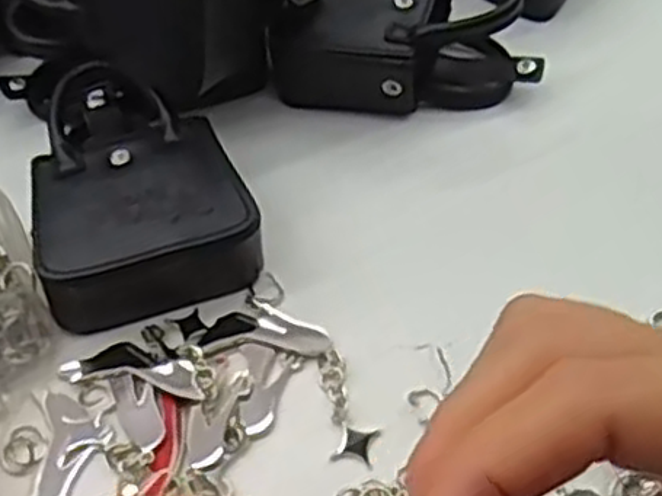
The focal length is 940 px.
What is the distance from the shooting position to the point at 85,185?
33.8cm

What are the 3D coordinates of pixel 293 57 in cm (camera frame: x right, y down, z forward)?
(-1.6, -8.0, 39.5)

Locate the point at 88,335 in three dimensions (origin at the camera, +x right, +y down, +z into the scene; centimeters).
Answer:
(-8.7, 3.1, 33.8)

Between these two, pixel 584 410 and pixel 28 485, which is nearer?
pixel 584 410

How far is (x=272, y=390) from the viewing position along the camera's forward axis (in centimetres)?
32.4

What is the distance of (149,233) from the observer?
0.32 meters

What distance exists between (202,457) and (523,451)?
0.18 m

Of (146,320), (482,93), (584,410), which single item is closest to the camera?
(584,410)

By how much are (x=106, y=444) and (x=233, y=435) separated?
0.136ft

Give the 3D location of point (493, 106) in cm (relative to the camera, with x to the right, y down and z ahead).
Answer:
(7.0, -6.1, 40.5)

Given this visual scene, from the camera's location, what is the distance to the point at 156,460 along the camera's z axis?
1.007 ft

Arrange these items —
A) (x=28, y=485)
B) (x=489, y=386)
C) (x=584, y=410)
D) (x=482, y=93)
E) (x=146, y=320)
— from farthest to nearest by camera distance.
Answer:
(x=482, y=93) → (x=146, y=320) → (x=28, y=485) → (x=489, y=386) → (x=584, y=410)

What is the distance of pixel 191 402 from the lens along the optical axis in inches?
12.45

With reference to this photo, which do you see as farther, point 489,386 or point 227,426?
point 227,426

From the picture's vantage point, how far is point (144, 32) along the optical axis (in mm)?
344

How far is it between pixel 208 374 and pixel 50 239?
0.231 ft

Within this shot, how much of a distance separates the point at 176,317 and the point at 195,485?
65 millimetres

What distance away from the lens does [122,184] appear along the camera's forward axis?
33.5 cm

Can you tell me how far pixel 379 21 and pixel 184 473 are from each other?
0.643ft

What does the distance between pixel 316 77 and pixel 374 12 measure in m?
0.04

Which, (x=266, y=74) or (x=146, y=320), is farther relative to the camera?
(x=266, y=74)

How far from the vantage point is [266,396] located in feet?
1.06

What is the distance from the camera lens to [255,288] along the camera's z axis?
35.0 centimetres
